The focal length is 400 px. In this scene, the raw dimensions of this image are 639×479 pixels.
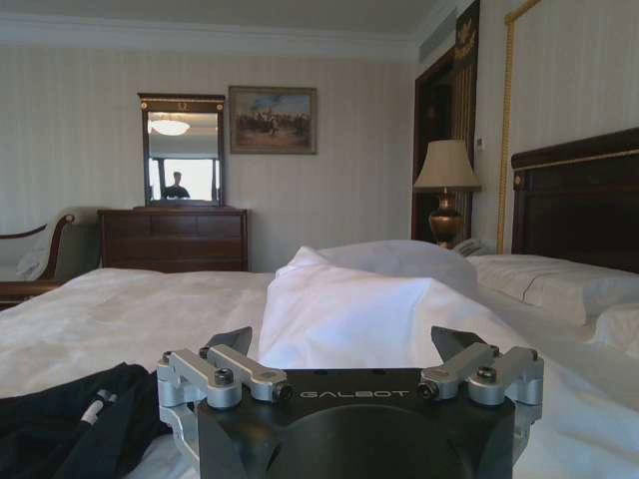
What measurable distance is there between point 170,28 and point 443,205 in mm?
2849

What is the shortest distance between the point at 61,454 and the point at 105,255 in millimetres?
3051

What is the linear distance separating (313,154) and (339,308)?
3482mm

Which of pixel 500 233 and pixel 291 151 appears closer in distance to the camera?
pixel 500 233

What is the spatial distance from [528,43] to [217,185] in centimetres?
261.3

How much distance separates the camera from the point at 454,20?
9.615 ft

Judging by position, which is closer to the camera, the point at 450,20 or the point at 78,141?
the point at 450,20

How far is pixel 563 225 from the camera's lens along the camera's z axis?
1.780 meters

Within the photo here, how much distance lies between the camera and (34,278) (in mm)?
2827

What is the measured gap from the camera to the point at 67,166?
3.463 m

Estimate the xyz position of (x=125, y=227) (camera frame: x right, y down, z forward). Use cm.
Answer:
(-157.5, -13.4, 312.8)

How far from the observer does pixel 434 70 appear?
128.78 inches

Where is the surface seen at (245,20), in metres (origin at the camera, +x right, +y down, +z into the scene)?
(-0.667, -1.934, 3.378)

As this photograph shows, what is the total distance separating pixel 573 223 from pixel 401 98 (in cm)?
246.1

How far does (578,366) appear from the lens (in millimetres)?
840

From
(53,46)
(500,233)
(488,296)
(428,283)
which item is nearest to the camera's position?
(428,283)

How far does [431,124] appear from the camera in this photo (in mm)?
3645

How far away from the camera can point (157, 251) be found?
3172 millimetres

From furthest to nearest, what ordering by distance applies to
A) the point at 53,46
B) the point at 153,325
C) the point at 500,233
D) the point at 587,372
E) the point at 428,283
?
the point at 53,46 > the point at 500,233 > the point at 153,325 > the point at 587,372 > the point at 428,283

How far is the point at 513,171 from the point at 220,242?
2.212 m

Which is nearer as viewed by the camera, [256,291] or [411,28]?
[256,291]

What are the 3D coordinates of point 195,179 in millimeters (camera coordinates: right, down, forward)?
(-1158, -591, 3581)

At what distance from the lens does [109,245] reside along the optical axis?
3.127 metres
